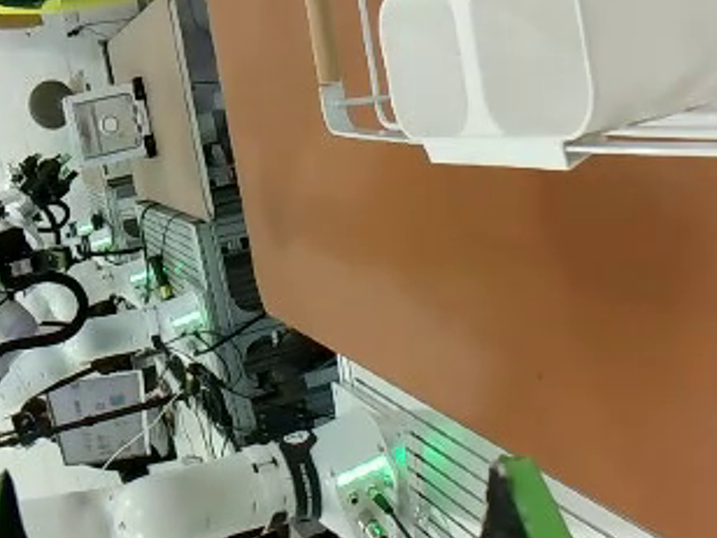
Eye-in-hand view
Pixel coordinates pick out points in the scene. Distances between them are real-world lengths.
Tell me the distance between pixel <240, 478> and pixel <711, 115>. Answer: roughly 836 millimeters
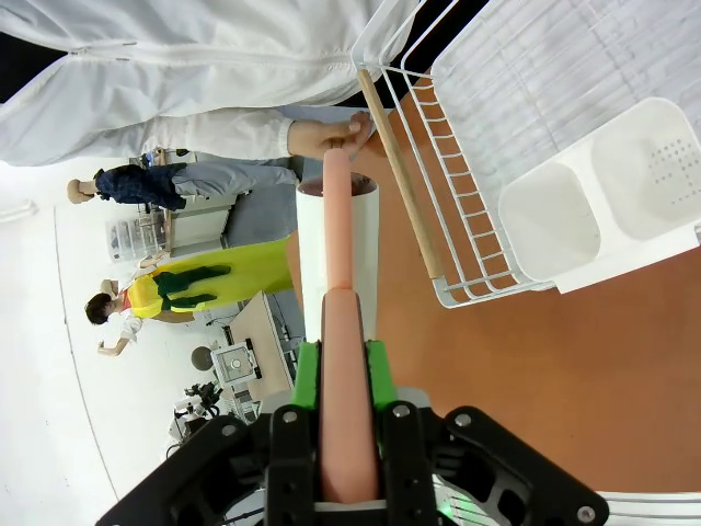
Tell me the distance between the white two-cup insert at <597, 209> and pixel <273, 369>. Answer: roughly 2086 millimeters
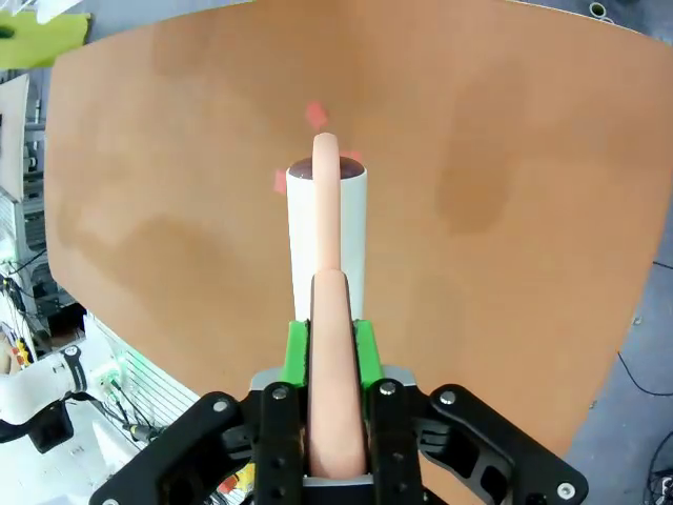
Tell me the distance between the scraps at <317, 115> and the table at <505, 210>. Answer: roughly 218 millimeters
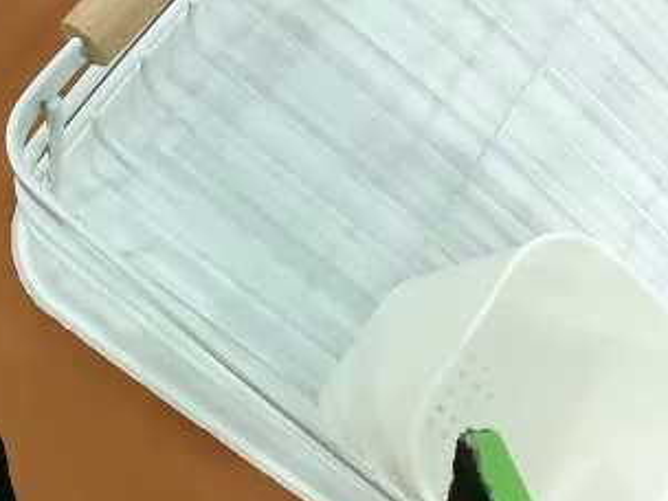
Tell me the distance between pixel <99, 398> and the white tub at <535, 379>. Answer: roughly 175 millimeters
